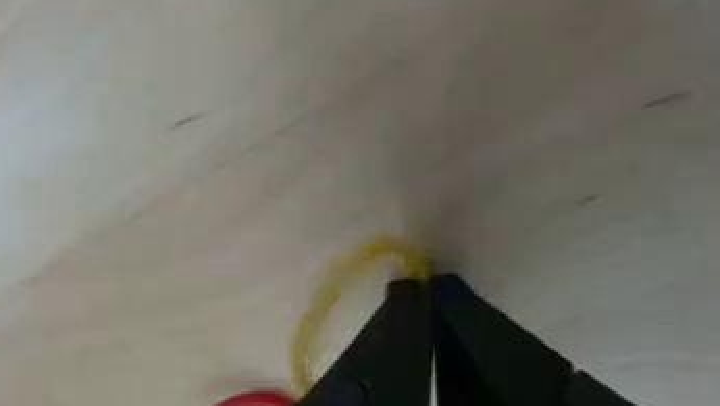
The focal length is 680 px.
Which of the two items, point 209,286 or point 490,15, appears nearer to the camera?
point 490,15

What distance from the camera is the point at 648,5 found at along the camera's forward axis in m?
0.067

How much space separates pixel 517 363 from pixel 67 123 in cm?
6.8

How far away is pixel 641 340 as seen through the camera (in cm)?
8.7

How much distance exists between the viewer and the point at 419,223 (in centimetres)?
8.7

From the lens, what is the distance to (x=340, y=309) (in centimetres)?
9.8

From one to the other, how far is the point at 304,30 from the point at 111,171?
38mm

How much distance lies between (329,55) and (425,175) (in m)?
0.019

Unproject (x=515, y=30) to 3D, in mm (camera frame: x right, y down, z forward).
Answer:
(16, -18, 72)

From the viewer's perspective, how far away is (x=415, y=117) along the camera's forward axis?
80 mm

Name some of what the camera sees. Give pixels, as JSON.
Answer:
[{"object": "yellow band", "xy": [336, 286]}]

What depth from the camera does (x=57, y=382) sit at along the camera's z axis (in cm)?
12.7

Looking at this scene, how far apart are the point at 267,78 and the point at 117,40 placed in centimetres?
2.1

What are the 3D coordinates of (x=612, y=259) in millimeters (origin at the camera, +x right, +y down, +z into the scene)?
(31, 7, 82)

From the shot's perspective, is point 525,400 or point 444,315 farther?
point 444,315

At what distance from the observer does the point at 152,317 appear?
4.33 inches

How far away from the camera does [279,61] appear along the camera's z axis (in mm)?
81

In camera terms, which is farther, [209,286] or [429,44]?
[209,286]
